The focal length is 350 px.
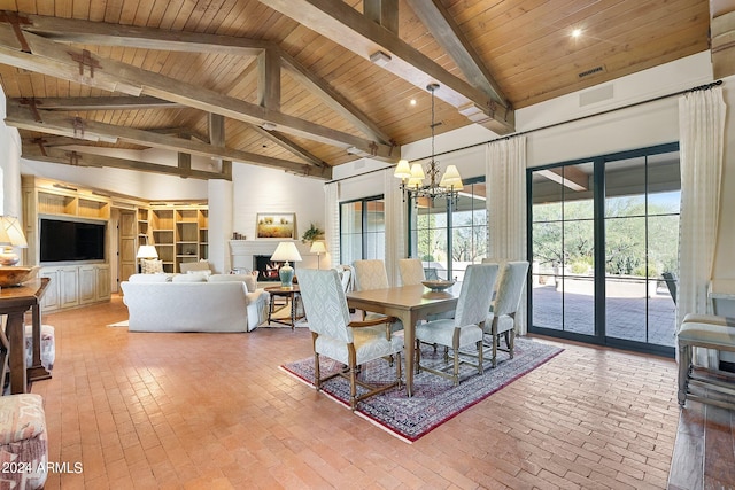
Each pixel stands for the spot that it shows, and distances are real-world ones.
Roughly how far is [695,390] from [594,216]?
212cm

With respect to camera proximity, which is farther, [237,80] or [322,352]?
[237,80]

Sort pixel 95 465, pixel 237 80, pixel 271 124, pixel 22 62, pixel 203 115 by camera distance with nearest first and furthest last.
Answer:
pixel 95 465, pixel 22 62, pixel 271 124, pixel 237 80, pixel 203 115

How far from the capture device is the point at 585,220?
4.47 m

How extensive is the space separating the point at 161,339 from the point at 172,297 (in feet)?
1.91

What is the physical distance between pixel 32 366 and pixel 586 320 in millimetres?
6208

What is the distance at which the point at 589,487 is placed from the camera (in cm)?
183

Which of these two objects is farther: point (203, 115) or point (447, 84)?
point (203, 115)

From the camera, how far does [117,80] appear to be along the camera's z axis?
355cm

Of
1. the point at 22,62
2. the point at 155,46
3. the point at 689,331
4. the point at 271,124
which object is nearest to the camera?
the point at 689,331

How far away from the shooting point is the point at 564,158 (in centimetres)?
454

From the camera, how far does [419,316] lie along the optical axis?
2986mm

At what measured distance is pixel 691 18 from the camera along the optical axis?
3256 millimetres

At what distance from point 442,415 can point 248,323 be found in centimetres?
341

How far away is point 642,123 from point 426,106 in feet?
9.17

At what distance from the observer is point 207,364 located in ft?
12.2

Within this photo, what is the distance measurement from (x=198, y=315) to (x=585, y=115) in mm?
5820

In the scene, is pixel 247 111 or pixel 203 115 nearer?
pixel 247 111

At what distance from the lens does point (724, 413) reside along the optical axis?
2.59 m

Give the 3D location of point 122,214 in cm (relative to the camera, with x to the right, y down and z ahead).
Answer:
(-665, -84, 941)

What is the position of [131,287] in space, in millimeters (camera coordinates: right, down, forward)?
(-3383, 609, 4969)

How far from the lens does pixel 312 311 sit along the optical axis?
292 cm

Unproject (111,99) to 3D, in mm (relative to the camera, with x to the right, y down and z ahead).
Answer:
(-4051, -2313, 5496)
